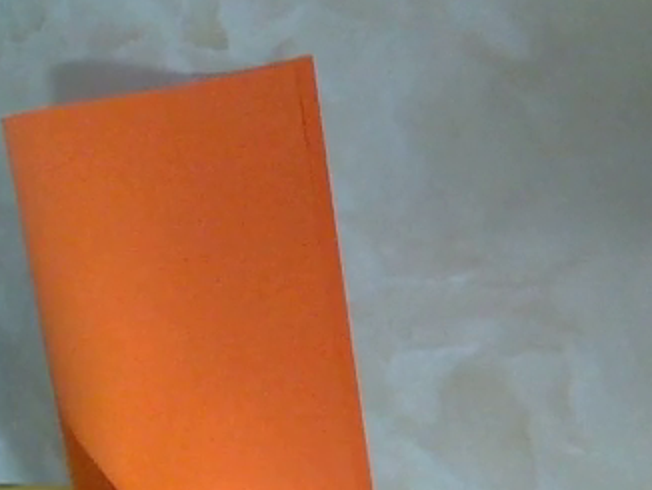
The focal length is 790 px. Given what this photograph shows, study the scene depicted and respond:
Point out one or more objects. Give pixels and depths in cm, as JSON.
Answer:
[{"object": "paper", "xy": [207, 351], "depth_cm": 18.6}]

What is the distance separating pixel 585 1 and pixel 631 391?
5.9 cm

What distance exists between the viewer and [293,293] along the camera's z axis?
0.541 feet

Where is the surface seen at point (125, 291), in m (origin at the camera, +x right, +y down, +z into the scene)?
(-0.049, 0.012, 0.205)

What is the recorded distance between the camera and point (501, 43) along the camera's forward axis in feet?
0.401

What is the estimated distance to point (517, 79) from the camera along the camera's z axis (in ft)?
0.398

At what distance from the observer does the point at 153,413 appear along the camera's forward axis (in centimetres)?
20.5

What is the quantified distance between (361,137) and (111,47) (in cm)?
7.9

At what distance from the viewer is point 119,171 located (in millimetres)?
199

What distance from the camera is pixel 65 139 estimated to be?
0.214 m

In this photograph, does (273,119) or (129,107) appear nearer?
(273,119)

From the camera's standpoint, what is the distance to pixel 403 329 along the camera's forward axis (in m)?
0.146

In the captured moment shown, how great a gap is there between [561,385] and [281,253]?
0.066 meters

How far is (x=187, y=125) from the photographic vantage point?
0.588 ft

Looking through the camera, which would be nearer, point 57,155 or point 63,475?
point 57,155

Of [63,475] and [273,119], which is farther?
[63,475]

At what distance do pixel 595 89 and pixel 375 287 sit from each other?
57 mm

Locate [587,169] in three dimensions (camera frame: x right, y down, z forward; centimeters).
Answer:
(3.9, -1.2, 11.5)
